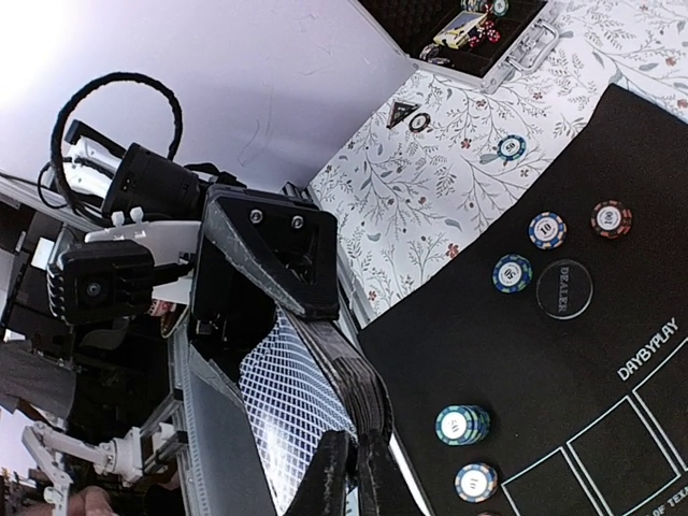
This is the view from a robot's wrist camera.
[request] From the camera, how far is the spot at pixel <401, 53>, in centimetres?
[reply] Approx. 60.6 cm
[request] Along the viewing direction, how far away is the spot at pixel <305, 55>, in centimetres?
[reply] Approx. 60.6 cm
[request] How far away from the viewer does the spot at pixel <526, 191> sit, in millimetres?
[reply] Approx. 392 mm
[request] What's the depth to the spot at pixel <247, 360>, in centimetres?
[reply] Approx. 16.9 cm
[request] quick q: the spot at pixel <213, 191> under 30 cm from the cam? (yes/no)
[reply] Yes
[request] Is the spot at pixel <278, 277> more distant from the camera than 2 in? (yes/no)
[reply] Yes
